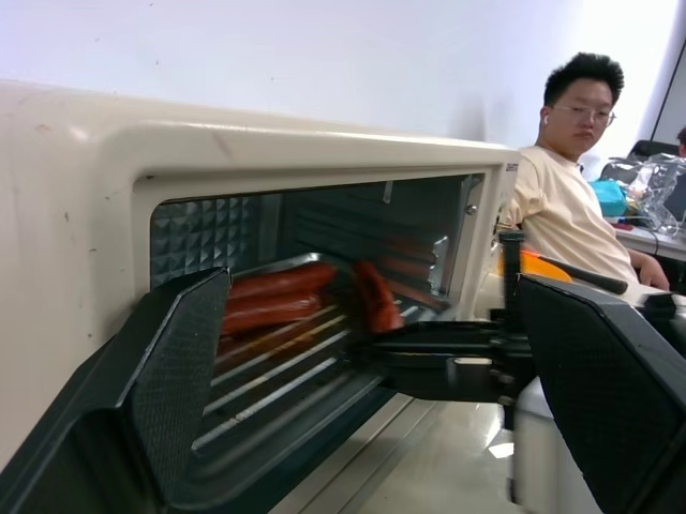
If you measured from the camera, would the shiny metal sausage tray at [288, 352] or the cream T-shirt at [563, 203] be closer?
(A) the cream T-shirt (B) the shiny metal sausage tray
(B)
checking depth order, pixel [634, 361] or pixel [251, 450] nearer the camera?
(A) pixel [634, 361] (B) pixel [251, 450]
(A)
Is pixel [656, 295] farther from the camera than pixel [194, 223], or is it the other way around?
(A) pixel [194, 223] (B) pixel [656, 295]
(A)
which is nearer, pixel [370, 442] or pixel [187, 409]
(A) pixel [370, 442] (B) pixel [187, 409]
(B)
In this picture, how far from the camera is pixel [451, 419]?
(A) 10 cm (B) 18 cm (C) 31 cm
(C)
